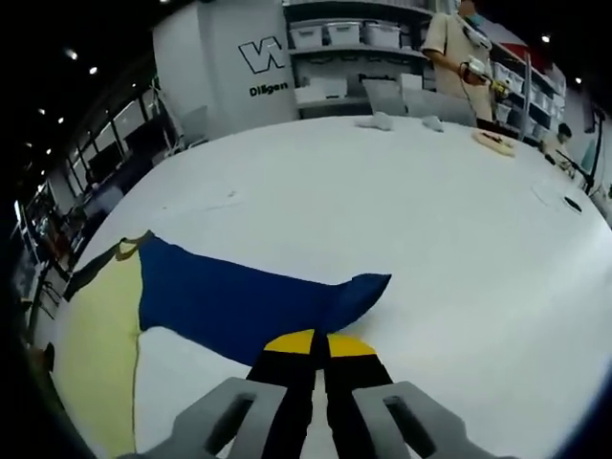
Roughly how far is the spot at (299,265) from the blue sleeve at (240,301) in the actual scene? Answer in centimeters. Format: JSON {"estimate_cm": 7.6}
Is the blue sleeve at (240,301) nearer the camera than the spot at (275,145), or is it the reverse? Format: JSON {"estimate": "blue sleeve at (240,301)"}
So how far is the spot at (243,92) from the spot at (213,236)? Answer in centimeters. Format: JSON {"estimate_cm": 245.1}
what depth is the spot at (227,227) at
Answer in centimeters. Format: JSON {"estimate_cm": 28.7}
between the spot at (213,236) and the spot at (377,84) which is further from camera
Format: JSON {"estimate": "spot at (377,84)"}
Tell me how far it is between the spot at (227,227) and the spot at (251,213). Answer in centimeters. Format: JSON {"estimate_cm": 4.4}
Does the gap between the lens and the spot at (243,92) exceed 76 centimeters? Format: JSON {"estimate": true}
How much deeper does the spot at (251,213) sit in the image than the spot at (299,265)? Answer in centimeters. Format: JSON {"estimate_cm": 8.0}
